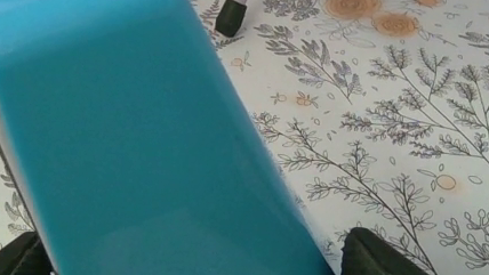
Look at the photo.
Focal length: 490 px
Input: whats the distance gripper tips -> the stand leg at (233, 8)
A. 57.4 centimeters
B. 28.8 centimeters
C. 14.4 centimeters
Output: B. 28.8 centimeters
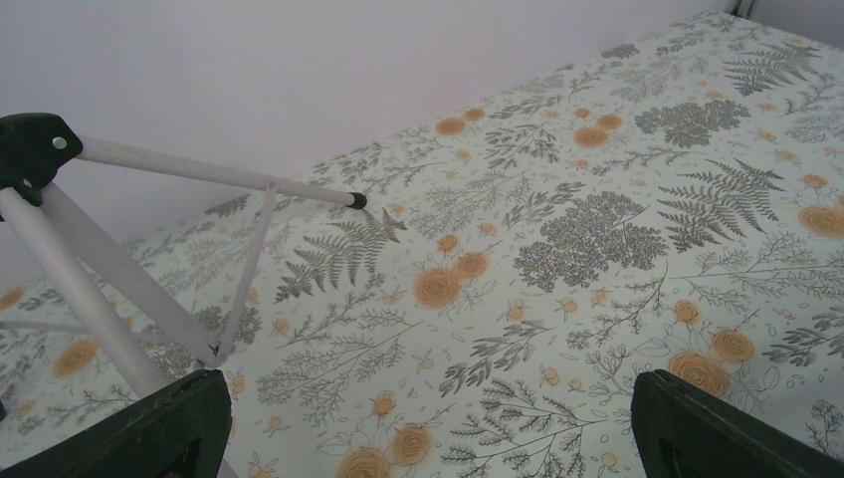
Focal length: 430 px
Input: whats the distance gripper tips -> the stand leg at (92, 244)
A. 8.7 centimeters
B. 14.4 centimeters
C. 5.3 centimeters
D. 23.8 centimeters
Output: D. 23.8 centimeters
